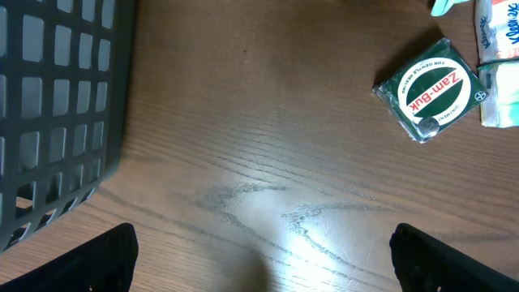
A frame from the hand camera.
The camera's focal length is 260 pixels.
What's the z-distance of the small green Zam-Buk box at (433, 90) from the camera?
Roughly 21.4 cm.
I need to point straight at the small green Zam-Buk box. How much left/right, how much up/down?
Right: 14.1 cm and up: 1.9 cm.
